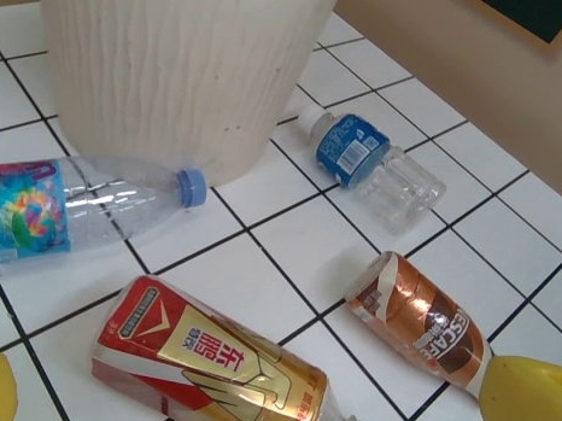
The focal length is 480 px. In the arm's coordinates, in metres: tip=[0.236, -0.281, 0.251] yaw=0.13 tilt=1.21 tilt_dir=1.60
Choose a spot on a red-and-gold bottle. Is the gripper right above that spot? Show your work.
Red-and-gold bottle: at (221, 376)
Where the gripper would land: below the image
Error right in the image ≈ 0.032 m
Error up in the image ≈ 0.073 m
Image right, in the arm's axes = (cos(yaw), sin(yaw)) = (cos(0.13), sin(0.13)) = (0.992, 0.130)
Image up, in the arm's axes = (-sin(yaw), cos(yaw)) = (-0.130, 0.992)
Move = error right · image right + error up · image up = 0.032 · (0.992, 0.130) + 0.073 · (-0.130, 0.992) = (0.022, 0.077) m
Goal = tip + move = (0.236, -0.281) + (0.022, 0.077) = (0.258, -0.204) m
Length of the move = √(0.022² + 0.077²) = 0.080 m
Lined up (within 0.02 m)? 0.080 ≥ 0.02, so no
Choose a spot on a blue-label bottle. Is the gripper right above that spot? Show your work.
Blue-label bottle: at (52, 209)
Where the gripper would land: below the image
Error right in the image ≈ -0.088 m
Error up in the image ≈ 0.176 m
Image right, in the arm's axes = (cos(yaw), sin(yaw)) = (cos(0.13), sin(0.13)) = (0.992, 0.130)
Image up, in the arm's axes = (-sin(yaw), cos(yaw)) = (-0.130, 0.992)
Move = error right · image right + error up · image up = -0.088 · (0.992, 0.130) + 0.176 · (-0.130, 0.992) = (-0.110, 0.163) m
Goal = tip + move = (0.236, -0.281) + (-0.110, 0.163) = (0.126, -0.118) m
Length of the move = √((-0.110)² + 0.163²) = 0.197 m
Lined up (within 0.02 m)? 0.197 ≥ 0.02, so no
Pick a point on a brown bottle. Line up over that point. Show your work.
Brown bottle: at (425, 325)
Where the gripper would land: below the image
Error right in the image ≈ 0.183 m
Error up in the image ≈ 0.130 m
Image right, in the arm's axes = (cos(yaw), sin(yaw)) = (cos(0.13), sin(0.13)) = (0.992, 0.130)
Image up, in the arm's axes = (-sin(yaw), cos(yaw)) = (-0.130, 0.992)
Move = error right · image right + error up · image up = 0.183 · (0.992, 0.130) + 0.130 · (-0.130, 0.992) = (0.165, 0.153) m
Goal = tip + move = (0.236, -0.281) + (0.165, 0.153) = (0.401, -0.128) m
Length of the move = √(0.165² + 0.153²) = 0.225 m
Lined up to begin with (within 0.02 m)? 0.225 ≥ 0.02, so no
